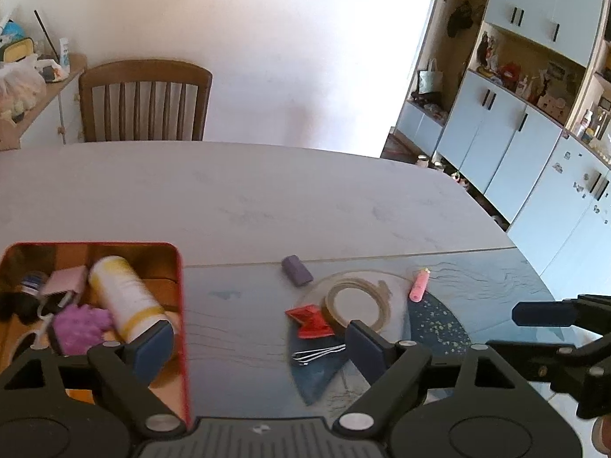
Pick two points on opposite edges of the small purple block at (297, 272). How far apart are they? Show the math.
Real size ≈ 3.9 cm
Edge pixels: (285, 257), (306, 284)
Size in pixels = √((306 - 285)² + (284 - 257)²) = 34 px
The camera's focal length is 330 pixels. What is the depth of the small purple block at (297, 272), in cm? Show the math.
Depth = focal length × real size / size in pixels = 330 × 3.9 / 34 = 37.9 cm
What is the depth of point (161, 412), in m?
0.06
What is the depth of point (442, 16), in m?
2.09
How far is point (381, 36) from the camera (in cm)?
104.8
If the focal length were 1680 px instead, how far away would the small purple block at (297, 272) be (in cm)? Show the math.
Depth = focal length × real size / size in pixels = 1680 × 3.9 / 34 = 192.7 cm
